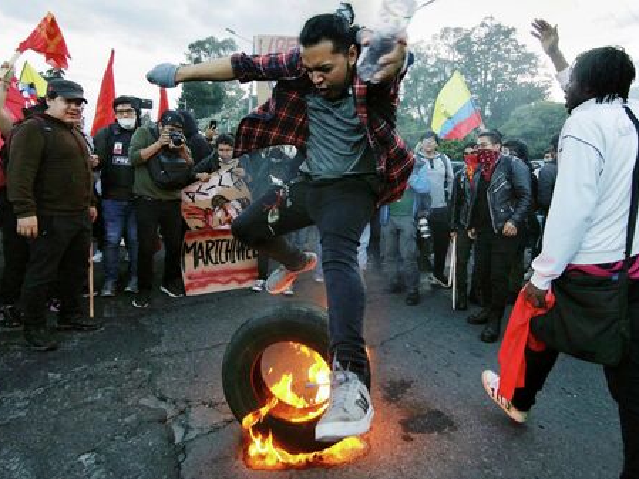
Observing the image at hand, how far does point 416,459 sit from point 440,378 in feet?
4.19

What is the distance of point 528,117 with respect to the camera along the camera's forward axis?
122 ft

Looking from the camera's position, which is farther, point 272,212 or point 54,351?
point 54,351

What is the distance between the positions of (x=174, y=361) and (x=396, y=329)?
2.36 metres

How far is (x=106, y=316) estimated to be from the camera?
16.9ft

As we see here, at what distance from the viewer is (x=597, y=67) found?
90.8 inches

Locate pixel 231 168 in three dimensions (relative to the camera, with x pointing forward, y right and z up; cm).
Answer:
(549, -104, 84)

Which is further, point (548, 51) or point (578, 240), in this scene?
point (548, 51)

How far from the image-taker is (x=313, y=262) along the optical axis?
10.6ft

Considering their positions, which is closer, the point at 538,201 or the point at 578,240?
the point at 578,240

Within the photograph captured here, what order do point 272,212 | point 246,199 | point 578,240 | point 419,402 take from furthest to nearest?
point 246,199, point 419,402, point 272,212, point 578,240

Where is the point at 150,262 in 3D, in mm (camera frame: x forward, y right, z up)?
(5765, -2099, -283)

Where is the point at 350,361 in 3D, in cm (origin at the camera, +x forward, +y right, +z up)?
(225, 15, -59)

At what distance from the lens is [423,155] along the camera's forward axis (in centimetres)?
688

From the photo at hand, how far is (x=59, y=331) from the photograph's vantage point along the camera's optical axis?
15.2 ft

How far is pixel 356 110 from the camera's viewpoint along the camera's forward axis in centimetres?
234

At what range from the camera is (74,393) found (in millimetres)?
3381

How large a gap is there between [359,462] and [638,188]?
2022mm

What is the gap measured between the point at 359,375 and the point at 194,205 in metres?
3.78

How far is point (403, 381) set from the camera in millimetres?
3779

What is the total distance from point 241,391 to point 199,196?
320 cm

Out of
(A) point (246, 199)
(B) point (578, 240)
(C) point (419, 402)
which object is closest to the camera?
(B) point (578, 240)

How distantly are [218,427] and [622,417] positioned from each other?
2256 mm
